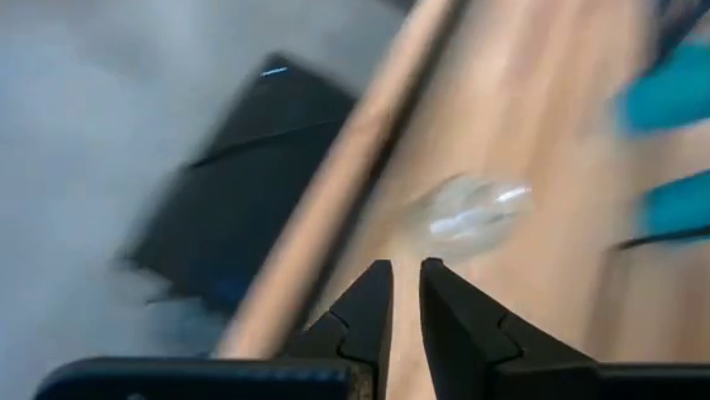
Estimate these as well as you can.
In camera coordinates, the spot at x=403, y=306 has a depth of 32.7 cm.
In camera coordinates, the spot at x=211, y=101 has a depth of 124.5 cm.
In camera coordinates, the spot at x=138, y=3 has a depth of 128.0 cm.
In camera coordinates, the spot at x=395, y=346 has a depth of 31.7 cm.
